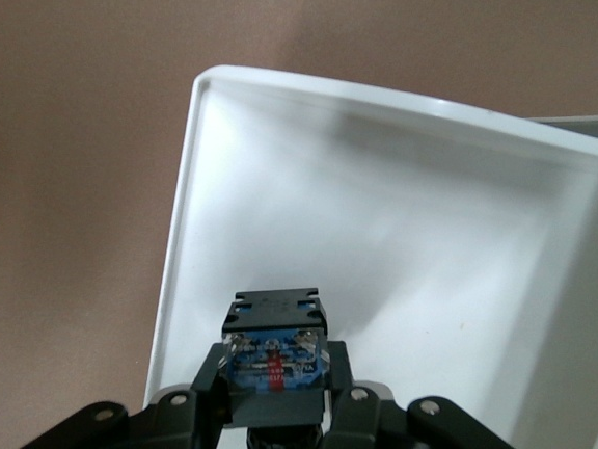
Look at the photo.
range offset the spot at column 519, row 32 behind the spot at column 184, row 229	6.3 cm.
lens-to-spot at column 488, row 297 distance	19.0 cm.
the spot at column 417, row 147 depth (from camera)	16.8 cm.
